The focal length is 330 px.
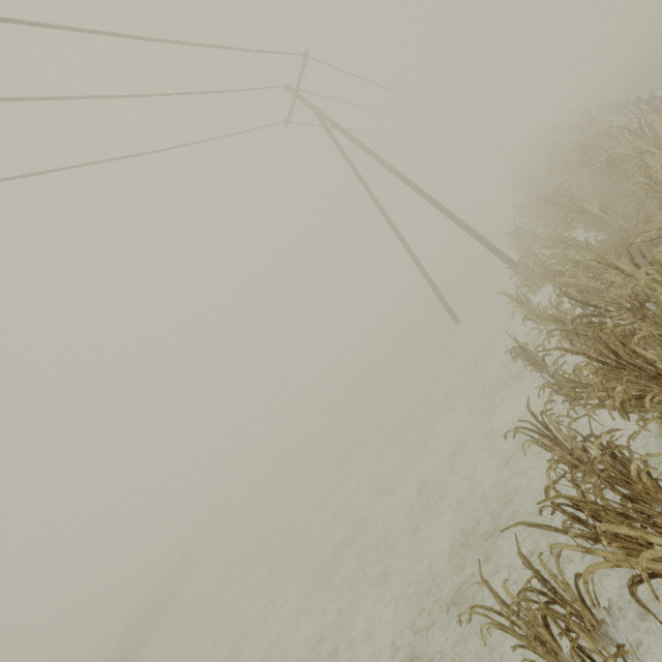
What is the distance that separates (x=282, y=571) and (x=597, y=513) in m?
13.8

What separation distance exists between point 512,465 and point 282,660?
8061 millimetres

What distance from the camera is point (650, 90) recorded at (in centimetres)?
1553

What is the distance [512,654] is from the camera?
14.2ft

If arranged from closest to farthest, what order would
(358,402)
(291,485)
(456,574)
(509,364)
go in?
1. (456,574)
2. (509,364)
3. (291,485)
4. (358,402)

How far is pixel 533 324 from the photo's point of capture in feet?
34.8

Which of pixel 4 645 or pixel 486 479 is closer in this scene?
pixel 486 479

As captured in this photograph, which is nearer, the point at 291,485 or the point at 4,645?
the point at 291,485

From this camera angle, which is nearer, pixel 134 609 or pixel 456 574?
pixel 456 574

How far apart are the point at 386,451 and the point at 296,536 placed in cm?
609

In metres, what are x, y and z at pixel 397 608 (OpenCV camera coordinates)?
(1.34, 5.59, 6.66)

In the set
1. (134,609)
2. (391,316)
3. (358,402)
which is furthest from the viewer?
(391,316)

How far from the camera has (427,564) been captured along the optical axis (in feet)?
22.5

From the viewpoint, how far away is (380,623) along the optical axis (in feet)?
22.2

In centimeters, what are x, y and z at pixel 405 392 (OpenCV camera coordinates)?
(382, 314, 1688)

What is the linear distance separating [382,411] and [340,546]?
8.12 meters

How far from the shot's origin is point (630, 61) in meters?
28.6

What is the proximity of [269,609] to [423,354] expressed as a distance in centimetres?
1387

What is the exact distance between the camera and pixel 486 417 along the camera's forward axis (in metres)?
9.02

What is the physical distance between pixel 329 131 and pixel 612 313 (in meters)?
13.4

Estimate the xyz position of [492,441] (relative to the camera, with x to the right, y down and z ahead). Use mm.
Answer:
(3920, 2668, 8016)
